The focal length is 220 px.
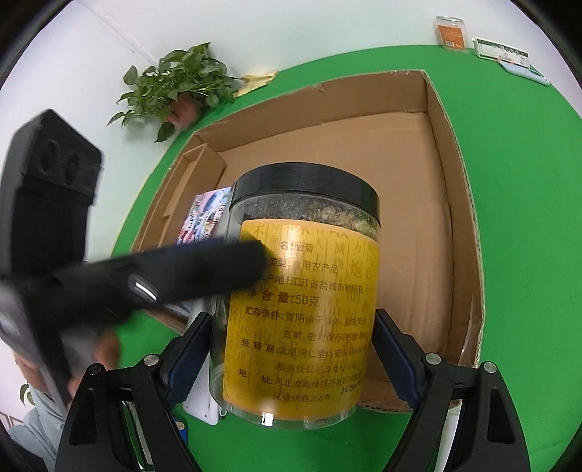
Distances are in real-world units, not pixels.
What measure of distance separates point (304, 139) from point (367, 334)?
0.27 meters

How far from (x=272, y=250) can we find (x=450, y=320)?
0.462 ft

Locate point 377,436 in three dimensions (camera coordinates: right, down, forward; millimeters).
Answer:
(63, 137, 115)

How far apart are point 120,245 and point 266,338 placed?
2.446 feet

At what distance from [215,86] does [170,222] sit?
22.91 inches

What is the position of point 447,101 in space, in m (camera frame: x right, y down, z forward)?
(0.227, -0.221, 0.210)

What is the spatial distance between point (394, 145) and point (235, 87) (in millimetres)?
679

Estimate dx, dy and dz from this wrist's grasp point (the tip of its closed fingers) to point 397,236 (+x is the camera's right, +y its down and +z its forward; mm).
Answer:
(84, -50, 37)

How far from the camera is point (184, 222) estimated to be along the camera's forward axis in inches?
12.32

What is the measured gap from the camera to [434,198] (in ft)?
0.53

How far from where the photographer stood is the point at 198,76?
512mm

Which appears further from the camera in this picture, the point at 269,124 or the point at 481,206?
the point at 269,124

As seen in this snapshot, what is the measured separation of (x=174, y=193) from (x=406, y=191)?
1.172 ft

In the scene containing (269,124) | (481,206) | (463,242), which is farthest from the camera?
(269,124)

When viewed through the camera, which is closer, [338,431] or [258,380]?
[258,380]

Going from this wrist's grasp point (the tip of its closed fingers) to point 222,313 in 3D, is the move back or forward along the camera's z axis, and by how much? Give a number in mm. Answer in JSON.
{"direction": "back", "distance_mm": 43}

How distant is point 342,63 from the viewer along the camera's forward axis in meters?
0.40

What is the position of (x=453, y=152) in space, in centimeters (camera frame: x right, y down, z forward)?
(12.1, -7.5, 12.4)

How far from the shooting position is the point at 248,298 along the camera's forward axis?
7.9 centimetres

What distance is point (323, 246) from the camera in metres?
0.08

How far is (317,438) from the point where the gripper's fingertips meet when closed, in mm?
113

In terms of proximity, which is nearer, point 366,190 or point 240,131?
point 366,190

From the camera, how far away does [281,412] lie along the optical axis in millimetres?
72

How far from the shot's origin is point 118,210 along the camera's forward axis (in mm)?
628

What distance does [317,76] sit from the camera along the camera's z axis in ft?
1.33

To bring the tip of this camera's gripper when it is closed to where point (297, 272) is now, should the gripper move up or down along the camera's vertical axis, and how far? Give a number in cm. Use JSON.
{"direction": "up", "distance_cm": 3.0}

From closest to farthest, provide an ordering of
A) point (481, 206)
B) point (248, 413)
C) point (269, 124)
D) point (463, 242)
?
point (248, 413) < point (463, 242) < point (481, 206) < point (269, 124)
